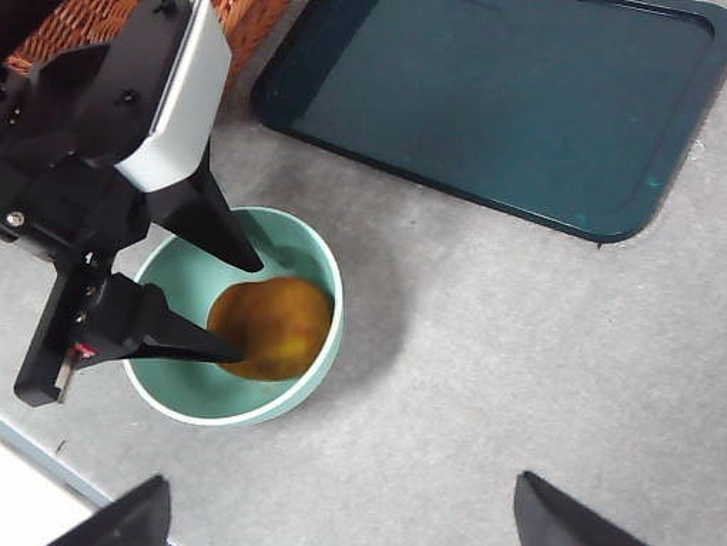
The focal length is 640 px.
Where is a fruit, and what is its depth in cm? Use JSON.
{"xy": [285, 327], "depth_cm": 32.8}
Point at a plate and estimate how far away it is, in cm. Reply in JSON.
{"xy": [502, 106], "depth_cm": 38.8}
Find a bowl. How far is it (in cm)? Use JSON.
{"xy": [183, 402], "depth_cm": 32.5}
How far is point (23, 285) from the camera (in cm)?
44.0
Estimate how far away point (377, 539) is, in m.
0.323
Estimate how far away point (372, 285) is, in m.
0.373
